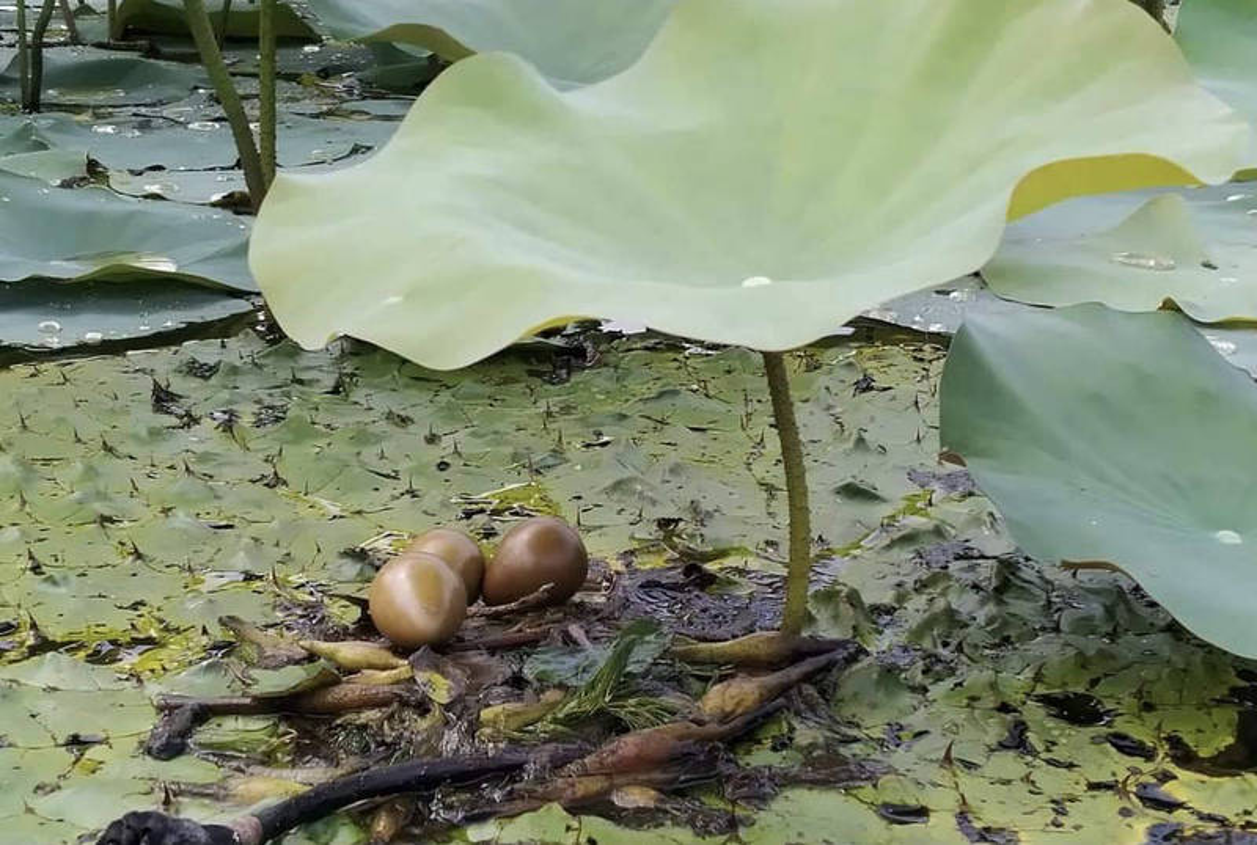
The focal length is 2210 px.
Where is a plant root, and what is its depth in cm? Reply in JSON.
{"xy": [296, 702], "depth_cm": 67.2}
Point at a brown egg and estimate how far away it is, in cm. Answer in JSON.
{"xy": [536, 563], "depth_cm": 72.1}
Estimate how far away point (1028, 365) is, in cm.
75.0
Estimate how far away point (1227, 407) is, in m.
0.74
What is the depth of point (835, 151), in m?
0.68
